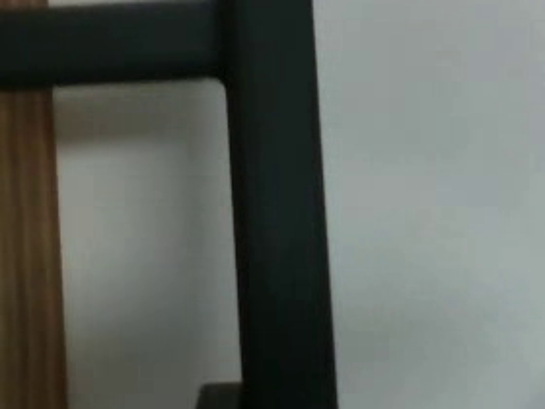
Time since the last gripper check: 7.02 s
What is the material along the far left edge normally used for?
It looks like wood, which is normally used for things such as furniture and flooring.
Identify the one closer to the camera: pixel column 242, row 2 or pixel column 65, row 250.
pixel column 242, row 2
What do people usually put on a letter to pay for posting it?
A postage stamp
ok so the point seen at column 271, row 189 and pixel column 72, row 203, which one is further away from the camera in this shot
pixel column 72, row 203
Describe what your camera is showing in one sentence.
A blurry close-up shows a dark bar-like frame in front of a plain pale surface, with a strip of wood-grained material along the left edge.
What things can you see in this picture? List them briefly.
I can see a dark frame-like piece, a brown wood-grained strip and a pale grey-white surface.
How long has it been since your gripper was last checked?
It has been 7.02 s since the last gripper check.
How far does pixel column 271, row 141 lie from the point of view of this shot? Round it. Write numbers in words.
seventeen centimetres
